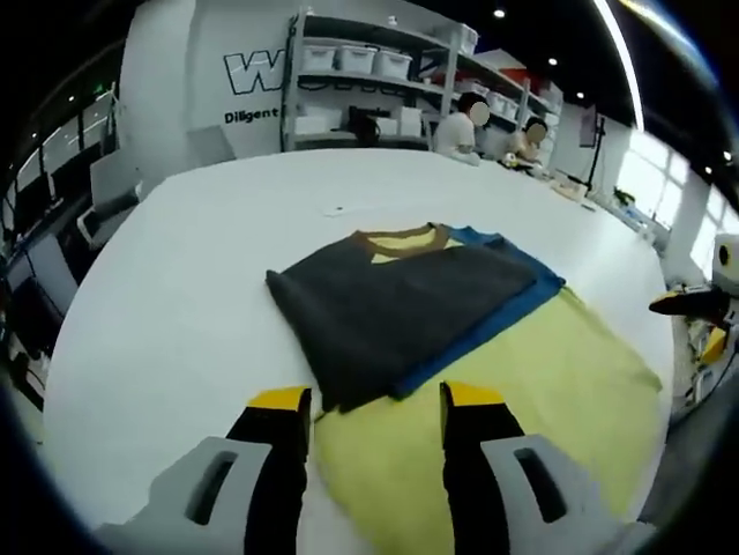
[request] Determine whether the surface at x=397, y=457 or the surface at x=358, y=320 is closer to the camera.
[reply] the surface at x=397, y=457
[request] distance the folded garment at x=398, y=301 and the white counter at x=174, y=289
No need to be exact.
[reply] approximately 25 cm
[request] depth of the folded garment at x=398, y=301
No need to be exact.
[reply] approximately 22 cm
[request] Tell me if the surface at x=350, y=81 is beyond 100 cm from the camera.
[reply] yes
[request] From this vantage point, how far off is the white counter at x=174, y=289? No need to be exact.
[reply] approximately 21 cm
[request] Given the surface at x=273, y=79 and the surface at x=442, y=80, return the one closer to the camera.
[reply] the surface at x=273, y=79
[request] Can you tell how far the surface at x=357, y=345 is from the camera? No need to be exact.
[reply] approximately 18 cm
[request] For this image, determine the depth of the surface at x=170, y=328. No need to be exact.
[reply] approximately 17 cm
